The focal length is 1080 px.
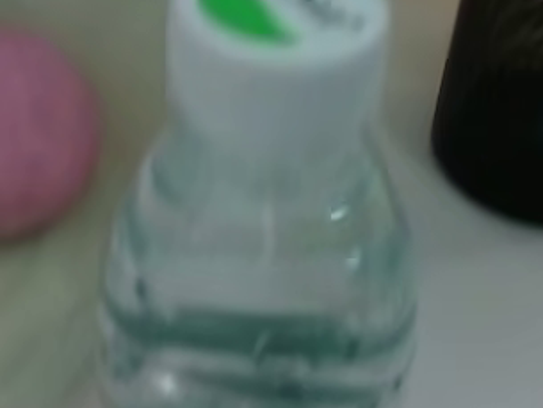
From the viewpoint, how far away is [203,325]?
0.18 meters

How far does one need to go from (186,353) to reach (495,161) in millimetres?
198

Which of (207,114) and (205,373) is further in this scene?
(205,373)

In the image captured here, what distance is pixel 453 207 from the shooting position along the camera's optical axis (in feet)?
1.22

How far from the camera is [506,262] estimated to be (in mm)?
356

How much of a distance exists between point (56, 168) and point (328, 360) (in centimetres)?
16.9

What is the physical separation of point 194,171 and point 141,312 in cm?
3.1

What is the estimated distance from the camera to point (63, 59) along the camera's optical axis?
34.0 cm

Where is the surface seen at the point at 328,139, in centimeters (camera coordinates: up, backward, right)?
(1.0, -16.1, 0.9)

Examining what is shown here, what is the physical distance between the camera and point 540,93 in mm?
332

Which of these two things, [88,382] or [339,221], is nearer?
[339,221]

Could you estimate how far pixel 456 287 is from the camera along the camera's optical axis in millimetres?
348

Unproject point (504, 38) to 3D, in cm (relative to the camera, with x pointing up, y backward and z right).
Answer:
(5.0, -32.7, 7.0)

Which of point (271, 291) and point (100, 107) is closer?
point (271, 291)

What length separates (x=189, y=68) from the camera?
0.16m

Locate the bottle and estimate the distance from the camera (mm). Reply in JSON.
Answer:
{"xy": [255, 305], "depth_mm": 177}

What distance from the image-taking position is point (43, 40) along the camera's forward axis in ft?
1.12

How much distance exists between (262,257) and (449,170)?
21.3cm
